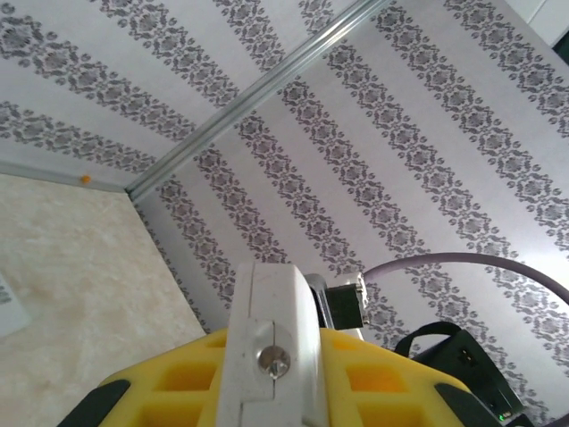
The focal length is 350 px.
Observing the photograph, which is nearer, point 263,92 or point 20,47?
point 20,47

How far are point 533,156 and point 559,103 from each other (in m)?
0.117

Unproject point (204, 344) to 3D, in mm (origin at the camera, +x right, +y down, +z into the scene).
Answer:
(-18, 30, 79)

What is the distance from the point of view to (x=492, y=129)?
29.04 inches

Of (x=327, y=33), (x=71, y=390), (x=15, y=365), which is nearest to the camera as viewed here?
(x=15, y=365)

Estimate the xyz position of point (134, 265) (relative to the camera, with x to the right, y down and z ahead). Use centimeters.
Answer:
(-30.9, 10.8, 71.5)

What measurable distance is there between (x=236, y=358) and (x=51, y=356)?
0.511 meters

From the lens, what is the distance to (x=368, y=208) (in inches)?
31.10

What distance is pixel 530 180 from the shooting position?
715 mm

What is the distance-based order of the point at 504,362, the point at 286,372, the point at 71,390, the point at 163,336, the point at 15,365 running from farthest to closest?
the point at 504,362
the point at 163,336
the point at 71,390
the point at 15,365
the point at 286,372

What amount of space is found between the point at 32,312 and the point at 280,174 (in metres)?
0.554

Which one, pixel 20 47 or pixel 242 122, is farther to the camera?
pixel 242 122

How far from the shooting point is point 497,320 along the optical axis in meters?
0.716

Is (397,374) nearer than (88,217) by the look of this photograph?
Yes

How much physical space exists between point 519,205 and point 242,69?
0.649 m

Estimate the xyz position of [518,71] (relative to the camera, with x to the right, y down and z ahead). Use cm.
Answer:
(48.6, -29.4, 73.3)

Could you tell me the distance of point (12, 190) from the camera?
0.556 metres

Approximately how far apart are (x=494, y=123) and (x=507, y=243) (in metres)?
0.250

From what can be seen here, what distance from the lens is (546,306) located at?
0.698 meters

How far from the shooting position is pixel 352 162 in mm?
804

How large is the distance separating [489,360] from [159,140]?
783 millimetres

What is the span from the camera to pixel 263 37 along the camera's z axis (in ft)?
2.377

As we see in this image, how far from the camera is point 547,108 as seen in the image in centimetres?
71.6
